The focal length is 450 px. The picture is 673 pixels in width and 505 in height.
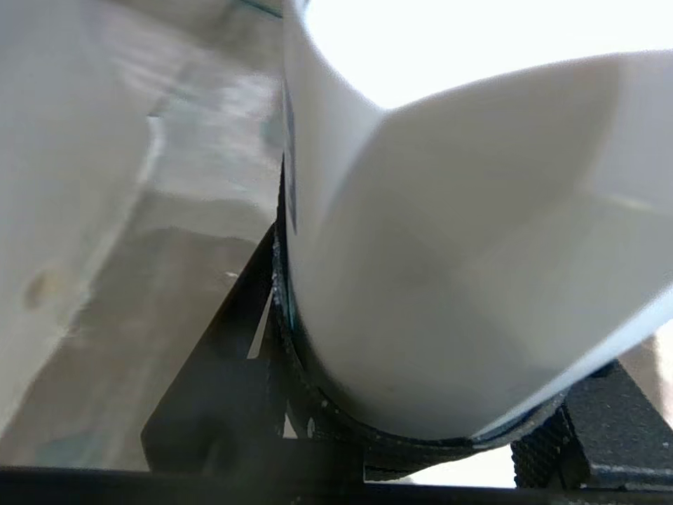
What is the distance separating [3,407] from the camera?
0.17 meters

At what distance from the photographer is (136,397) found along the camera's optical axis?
192 mm

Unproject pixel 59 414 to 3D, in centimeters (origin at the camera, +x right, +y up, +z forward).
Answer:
(-11.0, -6.4, 18.1)

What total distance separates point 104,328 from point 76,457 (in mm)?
52

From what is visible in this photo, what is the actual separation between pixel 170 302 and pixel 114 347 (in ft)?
0.10

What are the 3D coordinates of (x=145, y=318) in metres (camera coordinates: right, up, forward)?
(-0.087, -0.030, 0.208)

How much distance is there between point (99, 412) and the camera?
0.19 m

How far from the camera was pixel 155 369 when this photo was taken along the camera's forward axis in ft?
0.65

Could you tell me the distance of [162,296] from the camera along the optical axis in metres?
0.21

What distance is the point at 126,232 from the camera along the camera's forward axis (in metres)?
0.22

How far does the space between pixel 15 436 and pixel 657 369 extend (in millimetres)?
324

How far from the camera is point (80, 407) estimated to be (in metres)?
0.18

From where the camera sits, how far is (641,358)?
0.890 feet

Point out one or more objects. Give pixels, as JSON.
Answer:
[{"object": "white plastic cleaner bottle", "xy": [461, 246]}]
